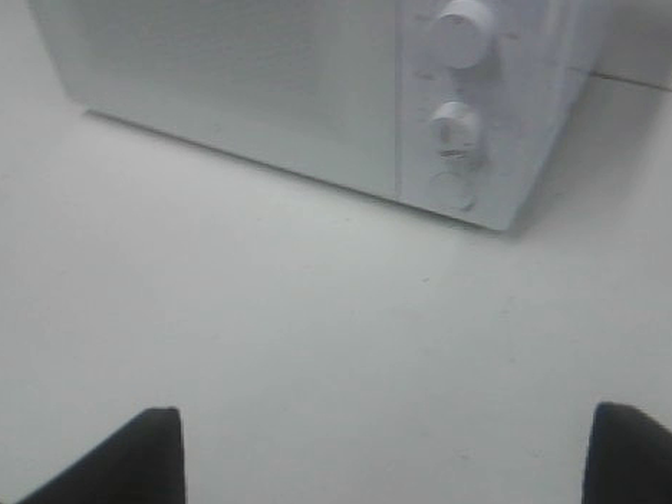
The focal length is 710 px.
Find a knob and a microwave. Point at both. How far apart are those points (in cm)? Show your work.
Knob: pixel (461, 32), depth: about 42.3 cm
Microwave: pixel (414, 79), depth: about 48.2 cm
Gap in the image plane: about 2.8 cm
Depth gap = 48.2 - 42.3 = 5.9 cm
Distance = sqrt(gap in the image plane^2 + depth gap^2) = sqrt(2.8^2 + 5.9^2) = 6.5 cm
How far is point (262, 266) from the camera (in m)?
0.572
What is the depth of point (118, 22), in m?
0.566
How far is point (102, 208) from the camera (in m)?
0.622
